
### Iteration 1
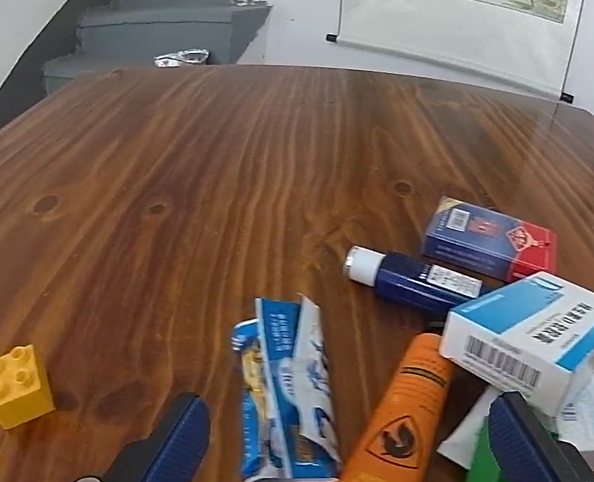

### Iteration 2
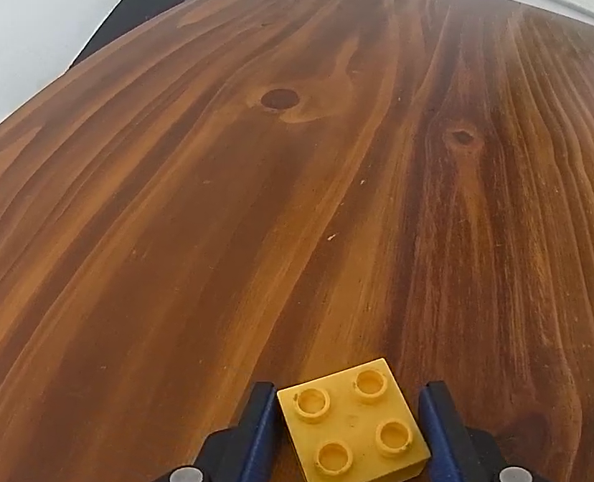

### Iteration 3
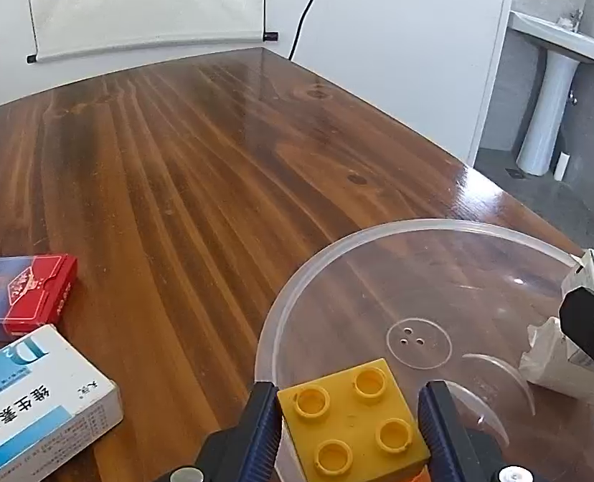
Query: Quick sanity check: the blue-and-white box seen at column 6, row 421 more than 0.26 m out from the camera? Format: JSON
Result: {"result": false}
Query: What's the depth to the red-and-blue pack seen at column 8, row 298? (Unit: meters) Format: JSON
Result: {"result_m": 0.224}
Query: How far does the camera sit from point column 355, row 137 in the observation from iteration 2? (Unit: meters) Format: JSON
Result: {"result_m": 0.228}
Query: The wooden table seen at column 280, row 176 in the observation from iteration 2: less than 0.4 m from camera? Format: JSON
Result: {"result": true}
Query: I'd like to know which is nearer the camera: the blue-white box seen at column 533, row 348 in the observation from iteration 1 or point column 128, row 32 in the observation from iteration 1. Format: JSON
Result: {"result": "blue-white box seen at column 533, row 348 in the observation from iteration 1"}
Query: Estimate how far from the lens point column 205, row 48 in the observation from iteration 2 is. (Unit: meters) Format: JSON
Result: {"result_m": 0.331}
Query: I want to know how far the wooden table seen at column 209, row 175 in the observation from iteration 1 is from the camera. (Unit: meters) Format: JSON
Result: {"result_m": 0.374}
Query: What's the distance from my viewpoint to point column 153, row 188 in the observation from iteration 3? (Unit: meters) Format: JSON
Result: {"result_m": 0.355}
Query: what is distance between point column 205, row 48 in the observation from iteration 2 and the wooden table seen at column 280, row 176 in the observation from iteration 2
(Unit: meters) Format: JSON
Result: {"result_m": 0.193}
